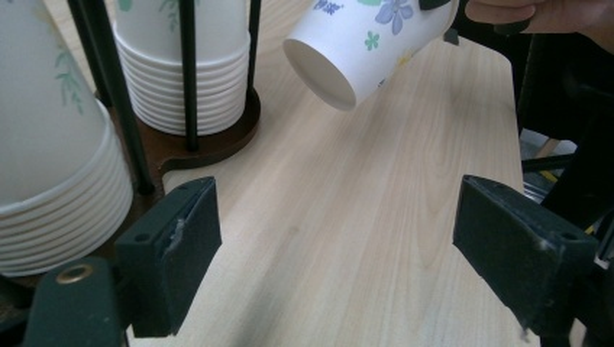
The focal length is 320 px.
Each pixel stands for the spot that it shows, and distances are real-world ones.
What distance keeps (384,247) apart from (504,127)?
0.697 ft

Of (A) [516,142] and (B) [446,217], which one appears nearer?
(B) [446,217]

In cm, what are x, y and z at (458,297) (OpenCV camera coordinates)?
(8.8, 7.2, 18.2)

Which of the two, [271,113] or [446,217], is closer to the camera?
[446,217]

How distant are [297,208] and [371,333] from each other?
0.262ft

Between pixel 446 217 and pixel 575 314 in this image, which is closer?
pixel 575 314

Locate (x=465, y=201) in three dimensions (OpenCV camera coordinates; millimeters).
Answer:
(45, 8, 90)

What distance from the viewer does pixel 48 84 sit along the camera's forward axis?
94mm

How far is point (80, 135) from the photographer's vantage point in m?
0.11

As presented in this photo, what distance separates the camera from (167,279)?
6.6 centimetres

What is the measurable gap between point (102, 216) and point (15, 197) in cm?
3.8

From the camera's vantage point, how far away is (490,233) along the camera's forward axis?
8.0cm

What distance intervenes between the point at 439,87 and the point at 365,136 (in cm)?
13.8

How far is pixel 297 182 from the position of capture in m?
0.21

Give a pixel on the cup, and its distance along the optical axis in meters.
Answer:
(362, 51), 0.154 meters

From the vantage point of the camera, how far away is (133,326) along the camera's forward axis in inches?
2.66

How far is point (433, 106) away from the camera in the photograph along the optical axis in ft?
1.01

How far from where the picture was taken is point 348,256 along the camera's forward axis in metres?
0.18
